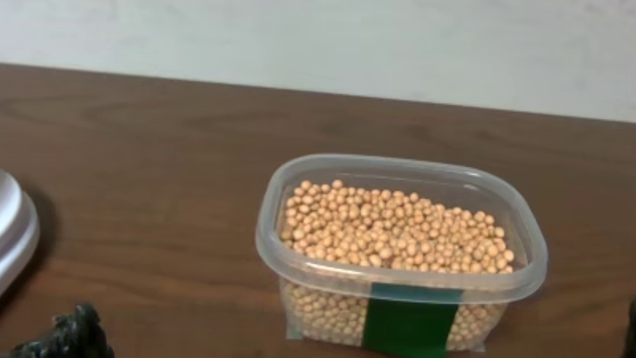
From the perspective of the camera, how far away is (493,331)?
1.018 feet

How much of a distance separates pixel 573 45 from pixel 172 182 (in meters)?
0.46

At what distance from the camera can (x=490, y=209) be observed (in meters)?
0.33

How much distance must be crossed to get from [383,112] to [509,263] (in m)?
0.32

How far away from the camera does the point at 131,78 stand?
0.62 meters

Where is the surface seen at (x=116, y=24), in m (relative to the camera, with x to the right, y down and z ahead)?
(-0.223, -0.172, 0.590)

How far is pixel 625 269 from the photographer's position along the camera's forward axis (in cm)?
36.0

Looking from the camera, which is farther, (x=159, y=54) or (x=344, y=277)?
(x=159, y=54)

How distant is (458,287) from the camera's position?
250 mm

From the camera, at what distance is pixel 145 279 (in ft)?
1.12

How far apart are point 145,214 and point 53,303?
96 millimetres

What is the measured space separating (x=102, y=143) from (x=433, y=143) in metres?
0.32

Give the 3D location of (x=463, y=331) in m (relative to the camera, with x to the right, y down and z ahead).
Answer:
(0.080, 0.084, 0.280)

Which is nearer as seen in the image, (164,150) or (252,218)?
(252,218)

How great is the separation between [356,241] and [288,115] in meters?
0.29

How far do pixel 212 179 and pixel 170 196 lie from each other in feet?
0.13

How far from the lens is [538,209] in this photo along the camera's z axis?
16.71 inches

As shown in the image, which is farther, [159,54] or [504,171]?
[159,54]

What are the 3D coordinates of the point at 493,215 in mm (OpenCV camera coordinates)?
(113, 23, 324)

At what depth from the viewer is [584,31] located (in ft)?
1.85

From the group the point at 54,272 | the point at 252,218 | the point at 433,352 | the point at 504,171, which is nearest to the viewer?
the point at 433,352

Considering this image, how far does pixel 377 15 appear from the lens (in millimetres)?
569

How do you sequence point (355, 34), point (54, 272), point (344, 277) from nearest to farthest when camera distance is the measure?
point (344, 277) → point (54, 272) → point (355, 34)
